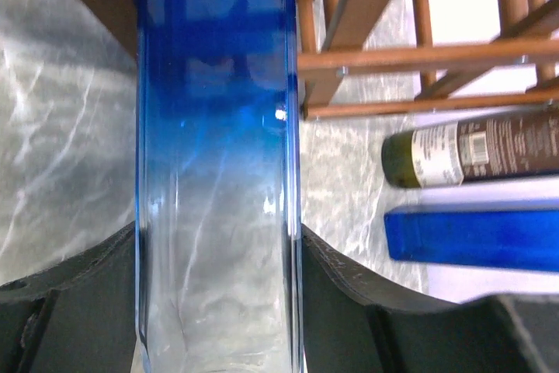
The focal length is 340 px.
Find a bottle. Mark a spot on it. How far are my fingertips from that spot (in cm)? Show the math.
Where the fingertips would meet: pixel (223, 228), depth ≈ 14.9 cm
Bottle: pixel (506, 145), depth ≈ 31.8 cm
Ahead = object depth - fingertip depth = 31.8 - 14.9 = 16.9 cm
Right of the fingertips ≈ 26.4 cm
Down from the fingertips ≈ -5.9 cm
Total distance = √(ahead² + right² + down²) = √(16.9² + 26.4² + (-5.9)²) = 31.9 cm
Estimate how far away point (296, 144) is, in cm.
12.3
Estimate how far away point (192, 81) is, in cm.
12.3
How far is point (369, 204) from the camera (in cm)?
37.9
